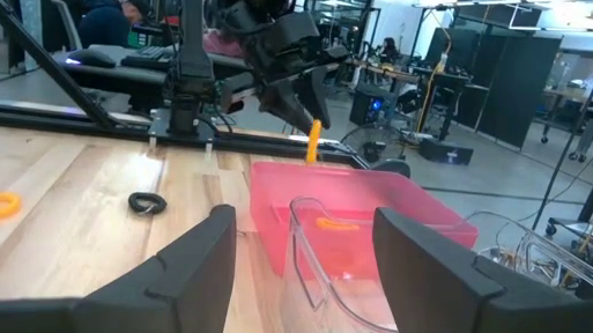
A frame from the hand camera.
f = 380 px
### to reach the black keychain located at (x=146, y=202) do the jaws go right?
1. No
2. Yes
1. No

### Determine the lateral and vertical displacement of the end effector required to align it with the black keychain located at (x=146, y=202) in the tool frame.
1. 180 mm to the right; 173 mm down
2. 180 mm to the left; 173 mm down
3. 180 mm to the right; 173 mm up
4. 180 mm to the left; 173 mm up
2. 180 mm to the left; 173 mm down

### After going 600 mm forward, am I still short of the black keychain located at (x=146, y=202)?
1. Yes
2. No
2. No

